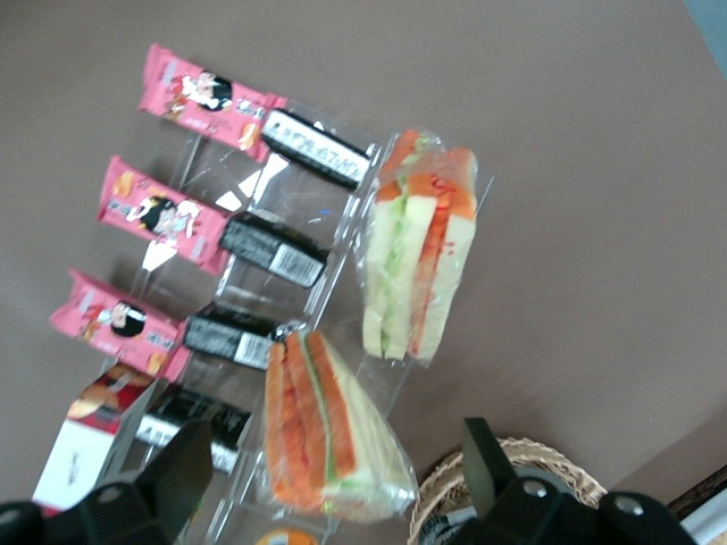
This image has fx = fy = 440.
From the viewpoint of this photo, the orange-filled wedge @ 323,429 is 0.225 m away.
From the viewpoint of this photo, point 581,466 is 0.500 m away.
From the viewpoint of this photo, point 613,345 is 0.481 m away.
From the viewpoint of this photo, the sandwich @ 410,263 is 0.214 m away.
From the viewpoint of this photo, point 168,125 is 0.420 m away.
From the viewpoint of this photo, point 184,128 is 0.421 m away.
